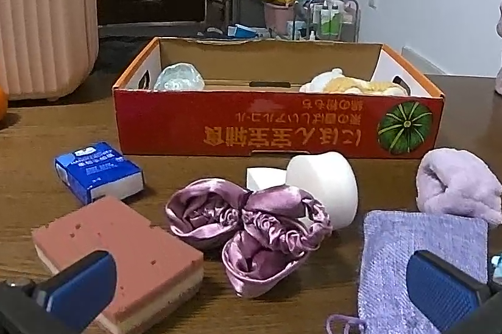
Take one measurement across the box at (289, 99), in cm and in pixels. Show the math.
Actual size ≈ 32.6 cm
Endpoints: (112, 95), (444, 103)
Size in pixels = √((444 − 112)² + (103 − 95)²) = 332 px
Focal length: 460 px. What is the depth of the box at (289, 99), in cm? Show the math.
Distance = focal length × actual size / size in pixels = 460 × 32.6 / 332 = 45.2 cm
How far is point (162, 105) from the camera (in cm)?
42.4
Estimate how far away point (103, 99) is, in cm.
59.2
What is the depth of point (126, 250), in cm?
26.8
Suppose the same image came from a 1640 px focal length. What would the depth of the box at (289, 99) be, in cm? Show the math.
Distance = focal length × actual size / size in pixels = 1640 × 32.6 / 332 = 161.0 cm
